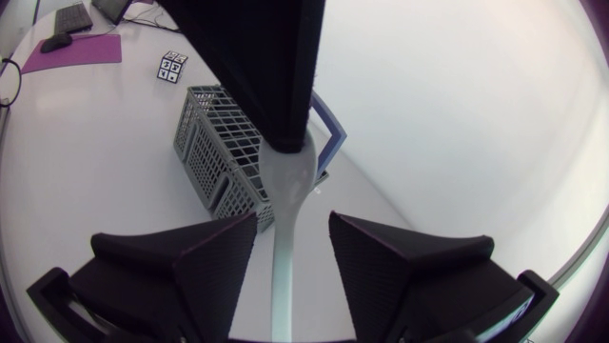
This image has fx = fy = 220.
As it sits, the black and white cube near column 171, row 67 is 6.1cm tall.
